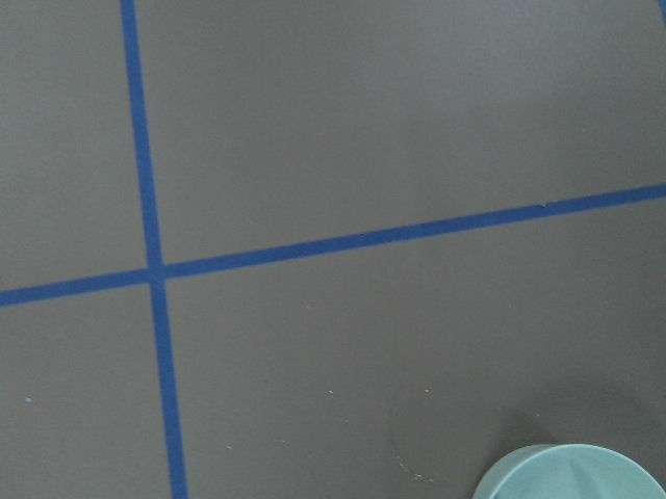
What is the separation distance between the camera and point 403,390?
306 millimetres

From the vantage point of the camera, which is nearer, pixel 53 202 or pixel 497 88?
pixel 53 202

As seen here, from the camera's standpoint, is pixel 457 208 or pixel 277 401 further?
pixel 457 208

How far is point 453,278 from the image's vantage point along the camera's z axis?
0.316 m

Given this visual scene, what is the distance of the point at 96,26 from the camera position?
321 mm

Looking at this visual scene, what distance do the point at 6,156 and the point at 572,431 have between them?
1.324 ft

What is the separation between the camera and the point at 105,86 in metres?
0.316

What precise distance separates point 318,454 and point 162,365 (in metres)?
0.111

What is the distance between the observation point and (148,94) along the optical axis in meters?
0.318

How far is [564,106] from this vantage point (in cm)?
33.3

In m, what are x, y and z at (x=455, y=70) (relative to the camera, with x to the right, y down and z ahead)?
(0.084, -0.125, 0.332)

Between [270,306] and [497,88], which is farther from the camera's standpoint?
[497,88]

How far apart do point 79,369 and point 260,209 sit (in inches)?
5.84

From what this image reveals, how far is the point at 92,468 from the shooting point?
29.0 cm

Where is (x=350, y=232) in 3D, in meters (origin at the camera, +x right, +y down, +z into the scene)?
(0.011, -0.013, 0.315)

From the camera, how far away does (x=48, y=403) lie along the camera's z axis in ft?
0.960

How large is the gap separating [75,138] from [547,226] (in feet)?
1.034

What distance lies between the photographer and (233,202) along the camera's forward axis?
1.026 ft

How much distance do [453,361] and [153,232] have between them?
0.684 feet

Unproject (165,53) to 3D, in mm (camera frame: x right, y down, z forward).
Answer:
(-111, -132, 322)

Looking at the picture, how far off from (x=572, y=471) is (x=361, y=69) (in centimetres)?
29.6
